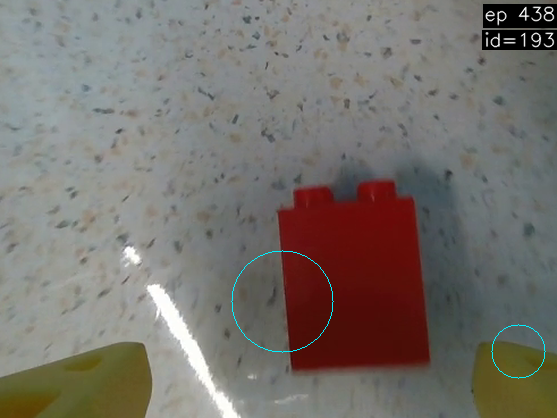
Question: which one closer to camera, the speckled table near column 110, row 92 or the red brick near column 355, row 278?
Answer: The red brick

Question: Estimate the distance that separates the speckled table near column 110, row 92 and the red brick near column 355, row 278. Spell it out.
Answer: Four inches

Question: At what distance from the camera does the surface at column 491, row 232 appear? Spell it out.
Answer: Five inches

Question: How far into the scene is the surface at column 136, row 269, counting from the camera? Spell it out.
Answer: Six inches

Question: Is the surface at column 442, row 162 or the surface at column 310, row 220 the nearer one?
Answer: The surface at column 310, row 220

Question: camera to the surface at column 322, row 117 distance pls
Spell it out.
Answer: Five inches

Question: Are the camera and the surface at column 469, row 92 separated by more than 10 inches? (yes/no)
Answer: No

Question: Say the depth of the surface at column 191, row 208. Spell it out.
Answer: Six inches

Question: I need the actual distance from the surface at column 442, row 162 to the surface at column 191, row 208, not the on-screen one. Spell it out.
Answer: Three inches

